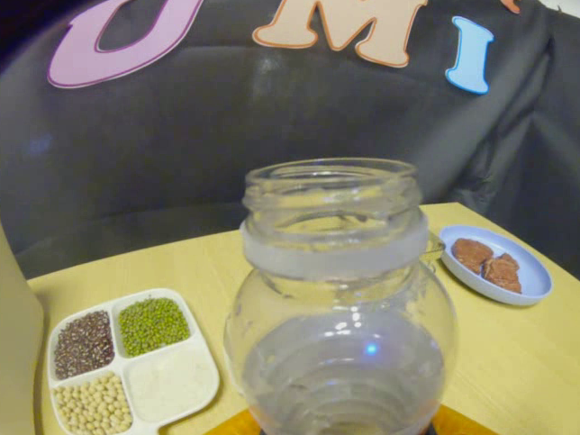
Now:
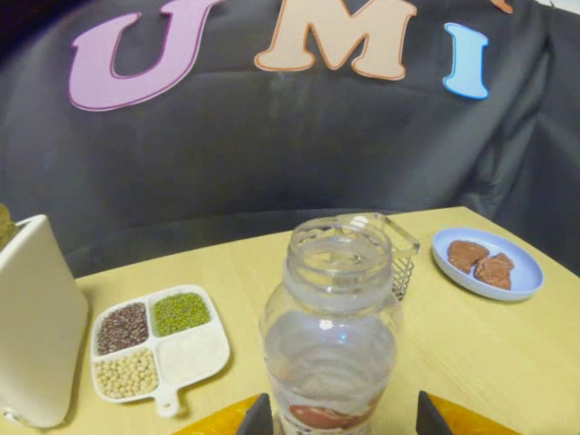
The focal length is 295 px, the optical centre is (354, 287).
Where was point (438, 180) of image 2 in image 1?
[432, 174]
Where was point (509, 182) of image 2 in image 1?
[501, 179]
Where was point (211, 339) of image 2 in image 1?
[193, 360]
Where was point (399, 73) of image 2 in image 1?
[402, 60]
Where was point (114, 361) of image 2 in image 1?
[76, 388]
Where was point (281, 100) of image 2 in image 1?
[275, 80]
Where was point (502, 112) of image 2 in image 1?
[501, 108]
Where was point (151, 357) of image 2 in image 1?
[120, 384]
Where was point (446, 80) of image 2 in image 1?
[448, 72]
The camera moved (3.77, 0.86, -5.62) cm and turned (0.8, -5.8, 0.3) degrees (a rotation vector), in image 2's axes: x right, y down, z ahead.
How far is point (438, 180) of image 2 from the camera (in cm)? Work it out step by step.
Match in image 1: (432, 174)
Lens distortion: too large to triangulate
Depth by eye: about 70.6 cm
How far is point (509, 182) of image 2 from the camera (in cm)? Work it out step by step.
Match in image 1: (501, 179)
Lens distortion: too large to triangulate
Depth by eye: about 81.4 cm
